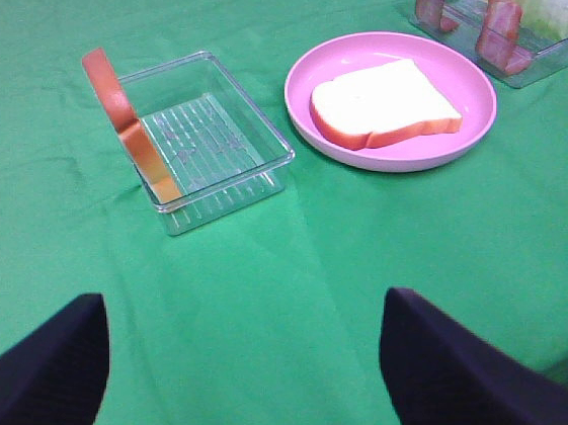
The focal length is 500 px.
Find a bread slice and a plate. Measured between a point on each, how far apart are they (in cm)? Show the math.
Bread slice: pixel (387, 104), depth ≈ 50.7 cm
Plate: pixel (454, 75), depth ≈ 54.7 cm
Offset across the image ≈ 9.2 cm
Depth offset = 54.7 − 50.7 = 4.0 cm
Straight-line distance = √(offset across the image² + depth offset²) = √(9.2² + 4.0²) = 10.0 cm
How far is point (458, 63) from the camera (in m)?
0.546
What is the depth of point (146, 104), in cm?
55.4
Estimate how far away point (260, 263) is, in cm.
42.1
